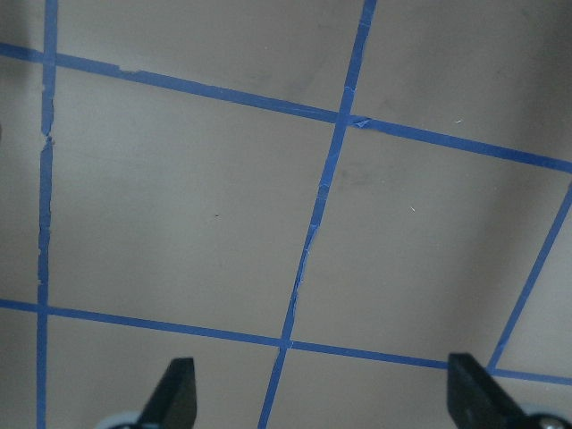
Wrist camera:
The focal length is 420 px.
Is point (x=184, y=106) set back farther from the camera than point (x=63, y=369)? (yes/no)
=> no
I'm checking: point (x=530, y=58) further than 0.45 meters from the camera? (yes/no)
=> no
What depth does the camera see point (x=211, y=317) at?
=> about 0.420 meters
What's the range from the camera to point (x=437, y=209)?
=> about 0.393 meters
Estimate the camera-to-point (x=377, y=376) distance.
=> about 0.459 meters
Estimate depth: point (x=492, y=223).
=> about 0.402 meters
